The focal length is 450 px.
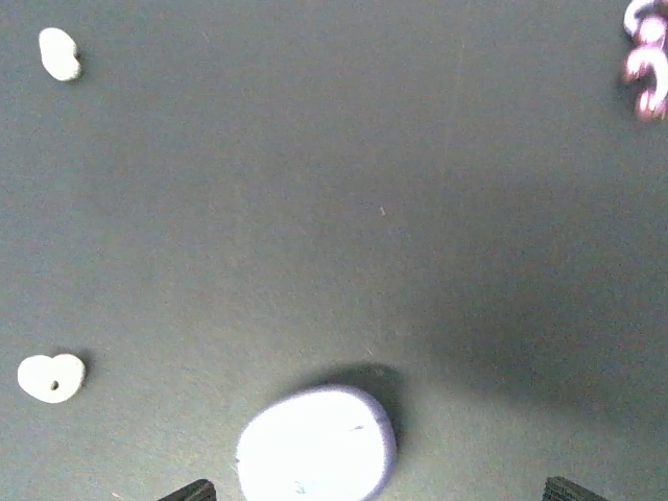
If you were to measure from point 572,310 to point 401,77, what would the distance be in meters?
0.139

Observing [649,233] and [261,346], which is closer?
[649,233]

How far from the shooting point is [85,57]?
301 millimetres

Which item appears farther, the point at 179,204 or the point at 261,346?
the point at 179,204

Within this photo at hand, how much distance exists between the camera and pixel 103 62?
0.966ft

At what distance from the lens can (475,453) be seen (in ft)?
0.573

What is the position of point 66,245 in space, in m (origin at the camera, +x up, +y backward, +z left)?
(0.003, -0.263, 0.149)

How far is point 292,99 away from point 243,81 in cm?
3.4

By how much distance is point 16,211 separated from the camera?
282 mm

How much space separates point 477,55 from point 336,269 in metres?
0.128

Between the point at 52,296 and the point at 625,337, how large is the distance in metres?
0.282

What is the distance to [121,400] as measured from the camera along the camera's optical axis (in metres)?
0.227

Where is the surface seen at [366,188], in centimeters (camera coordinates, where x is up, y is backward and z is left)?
(3.0, -21.9, -1.6)

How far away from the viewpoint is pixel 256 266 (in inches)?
8.84

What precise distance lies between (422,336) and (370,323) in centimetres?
2.4

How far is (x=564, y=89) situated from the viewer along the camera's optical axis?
203mm

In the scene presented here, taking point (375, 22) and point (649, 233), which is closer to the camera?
point (649, 233)

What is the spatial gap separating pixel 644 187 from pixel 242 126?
0.198m

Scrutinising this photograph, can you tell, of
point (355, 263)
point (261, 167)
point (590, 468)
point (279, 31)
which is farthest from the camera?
point (279, 31)

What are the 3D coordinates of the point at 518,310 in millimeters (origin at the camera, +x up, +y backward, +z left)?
(-25, -184, -77)

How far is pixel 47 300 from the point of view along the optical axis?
10.12 inches

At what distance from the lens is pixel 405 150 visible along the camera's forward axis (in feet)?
0.715

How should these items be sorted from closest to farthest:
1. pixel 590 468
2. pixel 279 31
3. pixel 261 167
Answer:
1. pixel 590 468
2. pixel 261 167
3. pixel 279 31
